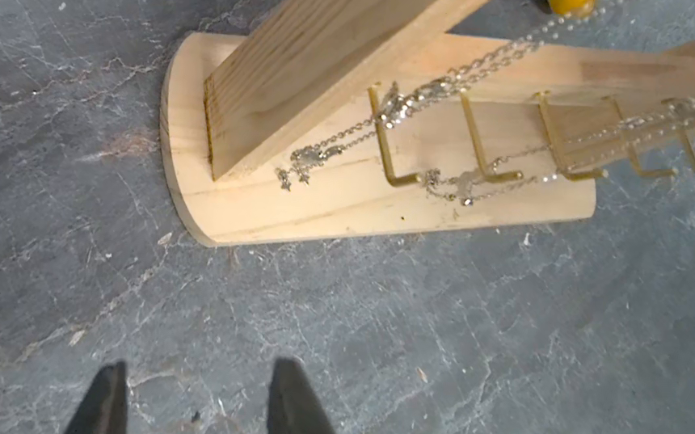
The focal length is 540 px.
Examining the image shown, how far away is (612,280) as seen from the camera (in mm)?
369

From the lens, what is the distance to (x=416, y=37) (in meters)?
0.130

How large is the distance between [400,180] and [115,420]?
0.667 ft

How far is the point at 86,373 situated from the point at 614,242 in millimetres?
308

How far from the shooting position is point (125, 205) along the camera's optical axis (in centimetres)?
20.7

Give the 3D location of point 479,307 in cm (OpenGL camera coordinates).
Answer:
(5.9, -3.7, -30.6)

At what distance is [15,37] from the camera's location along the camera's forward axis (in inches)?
7.42

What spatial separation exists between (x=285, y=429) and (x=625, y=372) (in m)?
0.309

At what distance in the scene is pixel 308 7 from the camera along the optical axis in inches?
6.12

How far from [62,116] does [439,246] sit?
19.1 cm

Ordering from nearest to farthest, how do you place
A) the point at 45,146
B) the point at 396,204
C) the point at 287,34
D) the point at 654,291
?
the point at 287,34 → the point at 45,146 → the point at 396,204 → the point at 654,291

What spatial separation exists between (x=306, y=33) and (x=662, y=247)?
319 mm

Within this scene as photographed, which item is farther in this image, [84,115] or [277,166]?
[277,166]

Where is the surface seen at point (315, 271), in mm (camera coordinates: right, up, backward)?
(-16, -21, -254)

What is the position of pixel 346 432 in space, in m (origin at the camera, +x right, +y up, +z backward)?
(-0.005, -0.079, -0.249)

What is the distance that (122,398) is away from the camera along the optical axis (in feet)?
0.306

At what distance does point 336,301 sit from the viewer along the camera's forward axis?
0.258m

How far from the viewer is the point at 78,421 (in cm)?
8.0

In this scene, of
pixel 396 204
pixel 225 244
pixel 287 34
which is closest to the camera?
pixel 287 34

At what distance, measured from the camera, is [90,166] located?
20.0cm

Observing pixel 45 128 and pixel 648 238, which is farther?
pixel 648 238

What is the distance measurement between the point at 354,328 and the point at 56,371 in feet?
0.416
